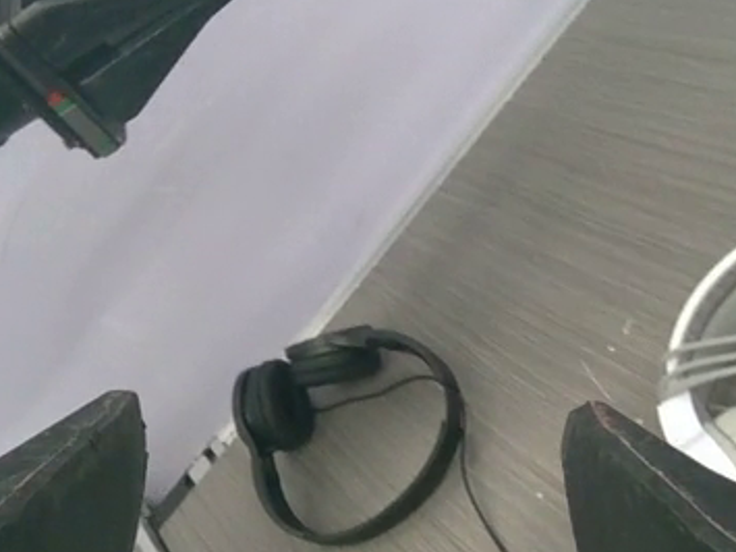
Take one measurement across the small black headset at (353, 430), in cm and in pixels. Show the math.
Real span ≈ 14.7 cm
Edge pixels: (322, 335), (387, 530)
Span in the image = √((387 − 322)² + (530 − 335)²) = 206 px
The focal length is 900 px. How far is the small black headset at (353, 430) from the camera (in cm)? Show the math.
Depth = focal length × real span ÷ span in the image = 900 × 14.7 ÷ 206 = 64.2 cm
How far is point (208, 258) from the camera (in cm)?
76.5
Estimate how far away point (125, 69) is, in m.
0.309
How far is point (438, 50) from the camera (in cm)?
80.4
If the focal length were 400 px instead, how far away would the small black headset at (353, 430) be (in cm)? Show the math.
Depth = focal length × real span ÷ span in the image = 400 × 14.7 ÷ 206 = 28.5 cm
